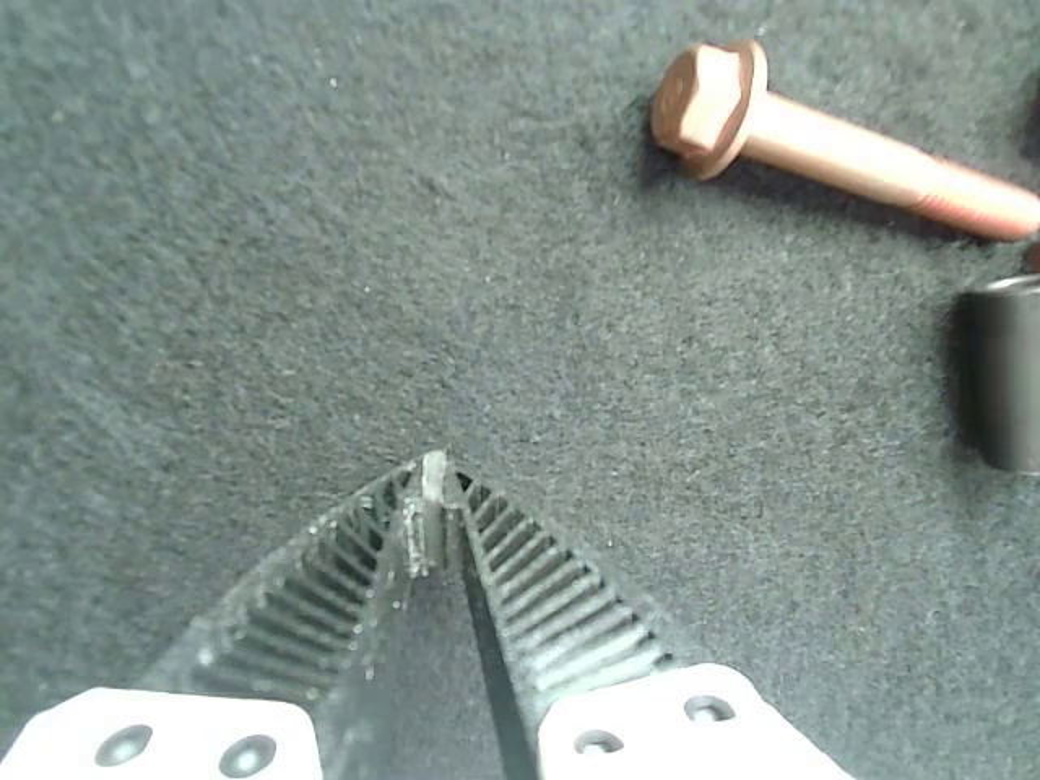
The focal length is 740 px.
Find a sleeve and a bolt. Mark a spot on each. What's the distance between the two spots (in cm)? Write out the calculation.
Sleeve: pixel (1008, 374), depth ≈ 15.8 cm
Bolt: pixel (845, 137), depth ≈ 14.1 cm
Offset across the image ≈ 6.2 cm
Depth offset = 15.8 − 14.1 = 1.7 cm
Straight-line distance = √(offset across the image² + depth offset²) = √(6.2² + 1.7²) = 6.4 cm
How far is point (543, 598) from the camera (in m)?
0.095
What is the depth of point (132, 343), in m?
0.133
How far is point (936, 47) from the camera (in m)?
0.157
